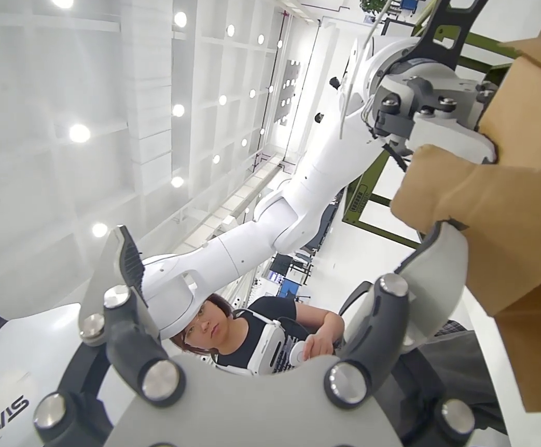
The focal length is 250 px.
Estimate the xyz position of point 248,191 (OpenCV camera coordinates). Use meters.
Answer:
(-0.619, -0.896, 6.590)

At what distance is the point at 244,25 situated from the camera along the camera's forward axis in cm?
465.8

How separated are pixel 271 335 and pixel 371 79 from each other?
0.707m

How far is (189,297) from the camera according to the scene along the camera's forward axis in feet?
1.438

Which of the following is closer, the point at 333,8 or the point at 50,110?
the point at 50,110

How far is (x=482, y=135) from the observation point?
0.373 ft

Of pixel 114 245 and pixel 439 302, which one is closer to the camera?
pixel 439 302

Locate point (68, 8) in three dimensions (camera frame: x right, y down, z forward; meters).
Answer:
(-2.524, -2.668, 2.599)

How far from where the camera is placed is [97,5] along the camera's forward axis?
2.828 m

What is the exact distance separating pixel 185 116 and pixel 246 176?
2.626 meters

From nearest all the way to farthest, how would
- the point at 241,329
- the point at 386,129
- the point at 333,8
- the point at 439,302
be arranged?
the point at 439,302 < the point at 386,129 < the point at 241,329 < the point at 333,8

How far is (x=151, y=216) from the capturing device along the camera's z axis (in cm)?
469.4

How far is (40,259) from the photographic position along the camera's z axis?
3451mm

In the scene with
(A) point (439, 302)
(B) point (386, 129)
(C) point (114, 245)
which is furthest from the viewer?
(B) point (386, 129)

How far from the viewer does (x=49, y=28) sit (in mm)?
2542

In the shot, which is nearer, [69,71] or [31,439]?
[31,439]

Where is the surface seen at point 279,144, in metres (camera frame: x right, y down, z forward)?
(0.203, -2.172, 6.556)

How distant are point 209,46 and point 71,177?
322.4 cm

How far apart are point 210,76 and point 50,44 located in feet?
8.192

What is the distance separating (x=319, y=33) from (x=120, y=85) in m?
4.566

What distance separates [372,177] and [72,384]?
0.834 metres

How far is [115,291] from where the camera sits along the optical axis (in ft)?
0.263

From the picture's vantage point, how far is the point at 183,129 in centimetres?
447.2
